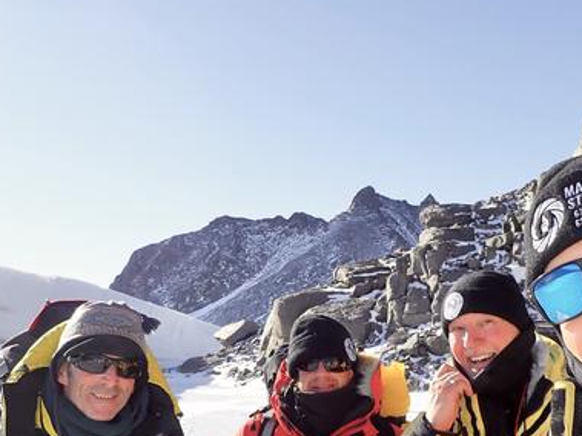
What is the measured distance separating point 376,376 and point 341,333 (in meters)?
0.32

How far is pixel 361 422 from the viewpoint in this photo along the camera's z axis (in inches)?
134

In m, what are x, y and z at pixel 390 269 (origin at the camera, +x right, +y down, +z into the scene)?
(4.82, 2.47, 29.60)

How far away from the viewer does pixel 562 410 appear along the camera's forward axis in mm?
1535

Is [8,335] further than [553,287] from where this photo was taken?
Yes

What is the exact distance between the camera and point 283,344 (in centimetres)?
428

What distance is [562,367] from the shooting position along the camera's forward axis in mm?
2566

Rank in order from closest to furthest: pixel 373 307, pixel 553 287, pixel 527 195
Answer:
pixel 553 287, pixel 373 307, pixel 527 195

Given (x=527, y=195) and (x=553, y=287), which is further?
(x=527, y=195)

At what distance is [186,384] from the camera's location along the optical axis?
22.9m

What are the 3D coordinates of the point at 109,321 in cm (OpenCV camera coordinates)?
(-93, 54, 339)

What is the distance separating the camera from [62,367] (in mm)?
3319

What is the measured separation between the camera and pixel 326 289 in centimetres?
2759

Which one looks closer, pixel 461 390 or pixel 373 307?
pixel 461 390

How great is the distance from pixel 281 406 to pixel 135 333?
89 centimetres

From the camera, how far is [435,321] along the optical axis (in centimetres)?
2137

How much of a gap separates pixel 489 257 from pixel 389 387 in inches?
830

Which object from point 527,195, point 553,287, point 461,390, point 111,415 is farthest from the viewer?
point 527,195

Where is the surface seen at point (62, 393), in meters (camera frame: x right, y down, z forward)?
(-1.15, 0.89, 3.32)

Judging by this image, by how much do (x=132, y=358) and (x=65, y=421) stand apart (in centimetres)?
42

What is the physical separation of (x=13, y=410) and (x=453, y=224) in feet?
83.5

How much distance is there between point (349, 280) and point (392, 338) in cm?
830

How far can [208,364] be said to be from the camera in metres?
27.7
